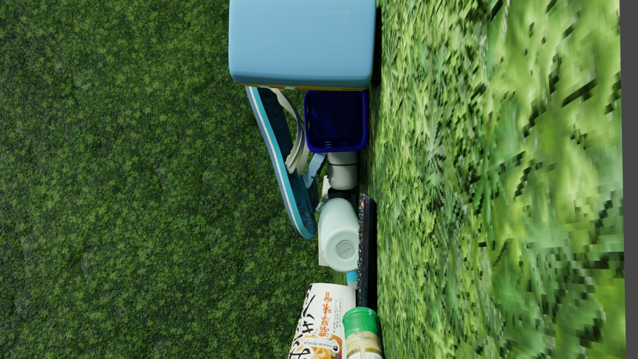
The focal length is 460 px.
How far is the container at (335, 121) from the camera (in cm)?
65.5
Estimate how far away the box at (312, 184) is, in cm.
83.3
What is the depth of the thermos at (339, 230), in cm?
70.6
